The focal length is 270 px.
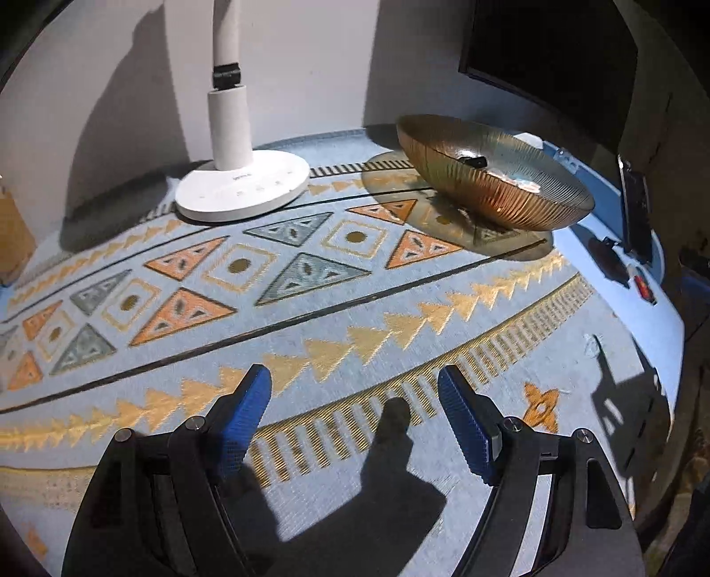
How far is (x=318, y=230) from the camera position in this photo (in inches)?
9.02

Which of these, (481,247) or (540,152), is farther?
(540,152)

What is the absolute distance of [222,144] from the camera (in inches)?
9.68

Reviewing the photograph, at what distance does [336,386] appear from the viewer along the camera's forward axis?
14.1cm

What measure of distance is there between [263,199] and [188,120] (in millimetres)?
199

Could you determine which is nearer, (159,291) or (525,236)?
(159,291)

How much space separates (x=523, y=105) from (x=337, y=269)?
636mm

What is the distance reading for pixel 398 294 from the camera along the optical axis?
0.188 m

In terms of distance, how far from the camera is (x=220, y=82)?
19.6 cm

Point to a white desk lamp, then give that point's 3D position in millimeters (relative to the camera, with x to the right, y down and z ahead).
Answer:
[235, 173], at (-130, -137, 264)

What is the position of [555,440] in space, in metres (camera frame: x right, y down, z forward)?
(0.067, 0.047, 0.061)

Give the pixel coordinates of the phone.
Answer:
(637, 209)

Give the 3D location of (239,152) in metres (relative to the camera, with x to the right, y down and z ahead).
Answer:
(-0.128, -0.164, 0.261)

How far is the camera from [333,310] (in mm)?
175

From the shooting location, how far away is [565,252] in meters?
0.254

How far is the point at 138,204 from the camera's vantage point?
0.252 meters

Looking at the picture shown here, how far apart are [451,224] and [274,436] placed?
24.2cm

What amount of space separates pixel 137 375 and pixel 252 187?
20.1 cm

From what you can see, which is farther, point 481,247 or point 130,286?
point 481,247

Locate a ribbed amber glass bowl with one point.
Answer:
(493, 187)

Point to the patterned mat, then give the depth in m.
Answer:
[311,311], 0.173 m
